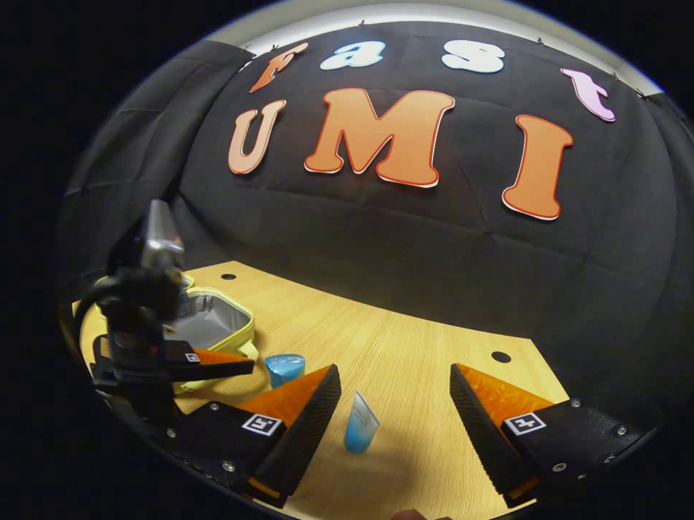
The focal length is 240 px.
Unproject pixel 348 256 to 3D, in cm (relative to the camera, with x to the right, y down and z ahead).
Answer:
(0.4, -1.0, 61.5)

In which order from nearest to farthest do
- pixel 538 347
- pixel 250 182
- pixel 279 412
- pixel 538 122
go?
pixel 279 412 < pixel 538 122 < pixel 538 347 < pixel 250 182

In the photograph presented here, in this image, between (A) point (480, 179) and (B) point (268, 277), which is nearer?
(A) point (480, 179)

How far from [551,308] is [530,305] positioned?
70mm

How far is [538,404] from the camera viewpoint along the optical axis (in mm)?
58

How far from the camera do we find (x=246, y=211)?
0.72 meters

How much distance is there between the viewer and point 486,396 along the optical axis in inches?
3.20

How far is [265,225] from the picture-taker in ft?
2.31

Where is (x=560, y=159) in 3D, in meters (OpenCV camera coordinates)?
(0.476, -0.282, 0.319)

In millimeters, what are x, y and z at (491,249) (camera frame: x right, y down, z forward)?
(325, -30, 456)

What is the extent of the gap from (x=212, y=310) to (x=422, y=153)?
2.047 feet

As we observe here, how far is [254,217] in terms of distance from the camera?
0.71 meters

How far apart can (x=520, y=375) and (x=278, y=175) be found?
2.790 ft

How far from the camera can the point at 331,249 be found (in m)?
0.63

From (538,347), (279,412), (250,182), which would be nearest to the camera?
(279,412)

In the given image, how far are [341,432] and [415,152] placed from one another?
611 millimetres

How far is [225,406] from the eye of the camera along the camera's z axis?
75 mm

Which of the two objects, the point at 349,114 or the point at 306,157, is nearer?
the point at 349,114

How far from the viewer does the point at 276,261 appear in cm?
72.8

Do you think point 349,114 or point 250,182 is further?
point 250,182

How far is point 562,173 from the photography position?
32.7cm

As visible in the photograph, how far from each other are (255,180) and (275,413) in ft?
2.44

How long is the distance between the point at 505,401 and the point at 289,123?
80.0 cm
